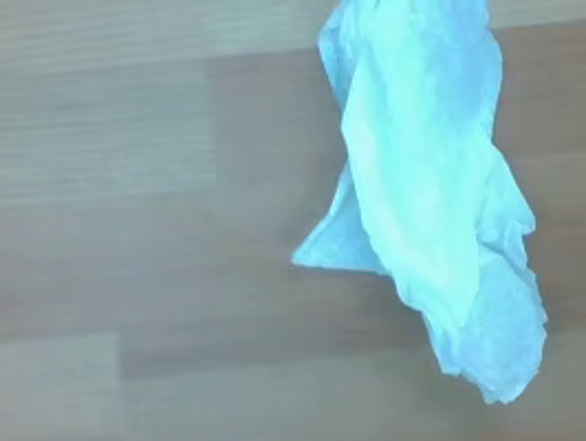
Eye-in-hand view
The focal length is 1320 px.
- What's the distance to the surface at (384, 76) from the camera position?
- It's 399 millimeters away.
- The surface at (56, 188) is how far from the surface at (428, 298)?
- Just about 123 millimeters.
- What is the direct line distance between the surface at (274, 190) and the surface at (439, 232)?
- 55 millimeters or so.
